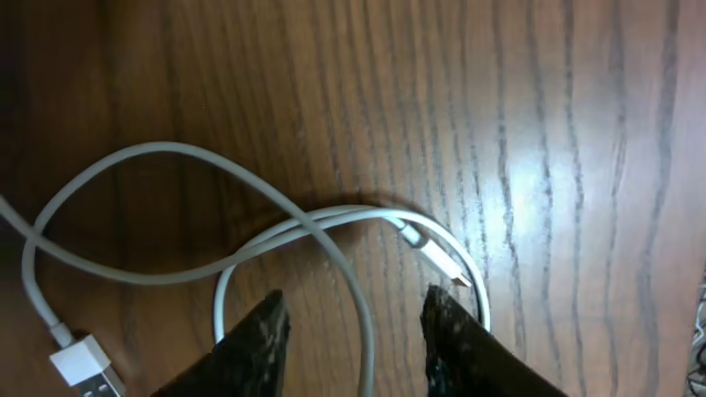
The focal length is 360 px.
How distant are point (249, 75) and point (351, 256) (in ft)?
0.220

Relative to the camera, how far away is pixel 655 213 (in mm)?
130

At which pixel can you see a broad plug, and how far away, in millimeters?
[84,364], 127 millimeters

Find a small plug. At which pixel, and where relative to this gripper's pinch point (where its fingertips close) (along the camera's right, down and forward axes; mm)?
(442, 263), offset (34, -11, 34)

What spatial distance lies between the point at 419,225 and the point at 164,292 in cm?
9.2

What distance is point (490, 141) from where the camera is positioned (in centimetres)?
11.8

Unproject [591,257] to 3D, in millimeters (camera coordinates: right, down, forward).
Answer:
(91, 23, 133)

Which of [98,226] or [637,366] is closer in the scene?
[98,226]

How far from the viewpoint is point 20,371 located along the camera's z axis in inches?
5.02

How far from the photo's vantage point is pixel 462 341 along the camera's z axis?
71mm

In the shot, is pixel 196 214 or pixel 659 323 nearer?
pixel 196 214

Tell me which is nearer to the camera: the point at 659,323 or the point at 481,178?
the point at 481,178

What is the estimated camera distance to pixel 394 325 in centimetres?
13.4

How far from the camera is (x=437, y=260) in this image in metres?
0.128

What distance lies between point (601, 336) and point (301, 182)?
135 millimetres

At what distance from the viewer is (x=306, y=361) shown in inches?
5.32

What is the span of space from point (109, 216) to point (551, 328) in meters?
0.166

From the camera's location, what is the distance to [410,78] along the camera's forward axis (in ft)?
0.362

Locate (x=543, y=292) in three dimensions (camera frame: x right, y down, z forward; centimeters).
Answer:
(7.4, 3.7, 13.5)
